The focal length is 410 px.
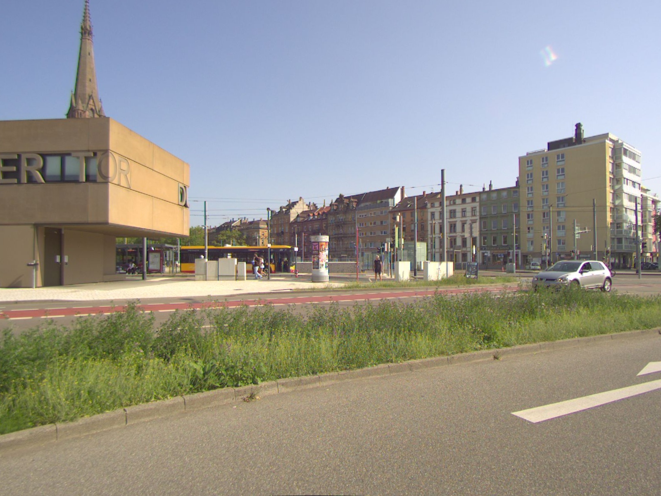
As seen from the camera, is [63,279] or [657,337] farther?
[63,279]

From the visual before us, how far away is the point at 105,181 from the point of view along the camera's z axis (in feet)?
59.6

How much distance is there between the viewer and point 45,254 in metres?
19.3

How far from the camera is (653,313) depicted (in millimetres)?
8650

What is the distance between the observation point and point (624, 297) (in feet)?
32.6

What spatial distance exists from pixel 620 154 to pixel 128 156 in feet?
290

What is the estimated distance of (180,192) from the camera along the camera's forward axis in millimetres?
26343

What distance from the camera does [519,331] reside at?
6.87 m

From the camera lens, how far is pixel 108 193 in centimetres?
1836

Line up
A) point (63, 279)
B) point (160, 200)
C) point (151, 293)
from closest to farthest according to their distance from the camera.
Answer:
point (151, 293) < point (63, 279) < point (160, 200)

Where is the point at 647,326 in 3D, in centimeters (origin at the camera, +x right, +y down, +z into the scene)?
(633, 151, 831)

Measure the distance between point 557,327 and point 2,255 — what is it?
2211 cm

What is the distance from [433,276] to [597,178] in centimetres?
7067

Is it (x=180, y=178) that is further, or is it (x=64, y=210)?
(x=180, y=178)

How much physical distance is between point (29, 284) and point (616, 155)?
3641 inches

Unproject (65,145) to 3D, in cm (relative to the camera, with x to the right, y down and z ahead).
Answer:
(-1210, -448, 1825)

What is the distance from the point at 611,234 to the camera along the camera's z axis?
78.9 meters

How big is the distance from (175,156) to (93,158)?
24.6 ft

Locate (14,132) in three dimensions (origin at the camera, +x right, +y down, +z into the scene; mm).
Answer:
(-14662, -5145, 18421)

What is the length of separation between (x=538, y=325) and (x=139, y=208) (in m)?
19.7

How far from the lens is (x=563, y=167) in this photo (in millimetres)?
81073

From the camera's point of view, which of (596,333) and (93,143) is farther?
(93,143)

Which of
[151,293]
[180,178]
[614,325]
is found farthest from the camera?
[180,178]
